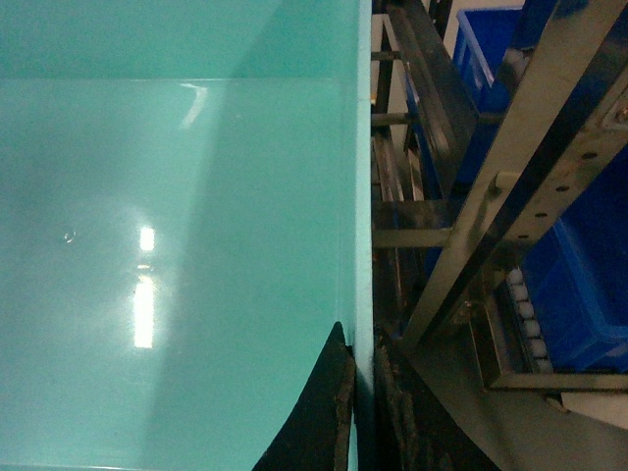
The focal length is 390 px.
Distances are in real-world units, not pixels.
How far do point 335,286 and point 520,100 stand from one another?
193mm

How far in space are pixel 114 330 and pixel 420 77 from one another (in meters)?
0.581

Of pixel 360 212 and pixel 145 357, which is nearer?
pixel 360 212

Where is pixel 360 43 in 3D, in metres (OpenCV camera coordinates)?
(0.011, -0.059, 0.116)

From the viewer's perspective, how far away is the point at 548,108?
0.271 metres

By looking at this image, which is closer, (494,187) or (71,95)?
(71,95)

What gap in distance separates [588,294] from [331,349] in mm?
602

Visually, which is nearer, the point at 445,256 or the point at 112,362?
the point at 112,362

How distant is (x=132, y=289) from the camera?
0.632 feet

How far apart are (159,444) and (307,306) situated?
86mm

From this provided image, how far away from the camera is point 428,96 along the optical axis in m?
0.564

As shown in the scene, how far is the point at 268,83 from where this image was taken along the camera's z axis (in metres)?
0.222

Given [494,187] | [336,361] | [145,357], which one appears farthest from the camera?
[494,187]

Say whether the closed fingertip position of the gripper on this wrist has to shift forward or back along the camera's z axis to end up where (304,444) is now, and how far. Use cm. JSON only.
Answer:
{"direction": "back", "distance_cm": 3.7}

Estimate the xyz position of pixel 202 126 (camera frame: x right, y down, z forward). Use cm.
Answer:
(-6.7, -6.5, 21.8)

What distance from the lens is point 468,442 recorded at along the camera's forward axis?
65 millimetres

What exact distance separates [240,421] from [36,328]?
0.112m

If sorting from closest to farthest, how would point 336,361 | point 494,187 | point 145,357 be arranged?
1. point 336,361
2. point 145,357
3. point 494,187

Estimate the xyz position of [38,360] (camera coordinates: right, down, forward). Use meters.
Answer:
(-0.134, 0.056, 0.184)

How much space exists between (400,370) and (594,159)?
316 mm

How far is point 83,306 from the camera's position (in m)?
0.191

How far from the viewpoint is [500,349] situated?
720 millimetres

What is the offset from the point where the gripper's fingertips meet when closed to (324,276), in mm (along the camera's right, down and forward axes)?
(-8, -7, 87)

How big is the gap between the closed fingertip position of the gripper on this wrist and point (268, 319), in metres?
0.090

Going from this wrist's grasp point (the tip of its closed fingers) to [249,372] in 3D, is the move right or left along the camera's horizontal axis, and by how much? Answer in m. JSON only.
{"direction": "left", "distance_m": 0.042}

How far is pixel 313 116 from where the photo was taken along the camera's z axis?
215 millimetres

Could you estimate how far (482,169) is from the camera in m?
0.348
